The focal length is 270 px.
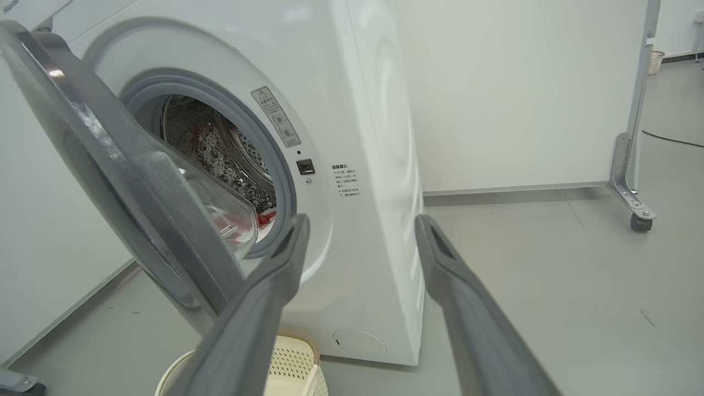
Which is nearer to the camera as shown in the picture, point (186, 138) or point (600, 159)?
point (186, 138)

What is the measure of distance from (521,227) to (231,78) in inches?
34.79

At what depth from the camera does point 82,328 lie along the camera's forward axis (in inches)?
36.97

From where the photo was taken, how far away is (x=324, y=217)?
409 mm

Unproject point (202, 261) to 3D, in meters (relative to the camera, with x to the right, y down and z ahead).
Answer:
(-0.116, 0.034, 0.213)

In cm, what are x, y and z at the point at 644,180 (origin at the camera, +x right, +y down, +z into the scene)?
(101.0, -12.6, 89.6)

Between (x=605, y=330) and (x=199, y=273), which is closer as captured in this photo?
(x=199, y=273)

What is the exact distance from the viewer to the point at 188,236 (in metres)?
0.20

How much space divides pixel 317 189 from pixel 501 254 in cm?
64.0

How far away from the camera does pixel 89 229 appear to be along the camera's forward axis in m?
1.03

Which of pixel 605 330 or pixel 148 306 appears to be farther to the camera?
pixel 148 306

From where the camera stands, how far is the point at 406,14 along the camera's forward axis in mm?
716

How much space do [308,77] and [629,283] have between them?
2.684ft

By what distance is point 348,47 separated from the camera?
282mm

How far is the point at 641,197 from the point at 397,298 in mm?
949

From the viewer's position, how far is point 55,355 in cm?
84.4

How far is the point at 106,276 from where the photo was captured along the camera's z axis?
108.3cm

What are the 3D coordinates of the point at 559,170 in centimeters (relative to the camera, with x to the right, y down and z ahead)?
(65.2, -14.7, 83.9)

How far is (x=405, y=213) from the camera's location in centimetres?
50.2

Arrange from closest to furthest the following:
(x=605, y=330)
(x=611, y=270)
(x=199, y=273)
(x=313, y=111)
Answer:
(x=199, y=273) → (x=313, y=111) → (x=605, y=330) → (x=611, y=270)

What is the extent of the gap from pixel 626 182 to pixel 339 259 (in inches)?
37.19

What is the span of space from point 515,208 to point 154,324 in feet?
4.19

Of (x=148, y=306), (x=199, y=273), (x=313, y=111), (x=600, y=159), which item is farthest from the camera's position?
(x=148, y=306)
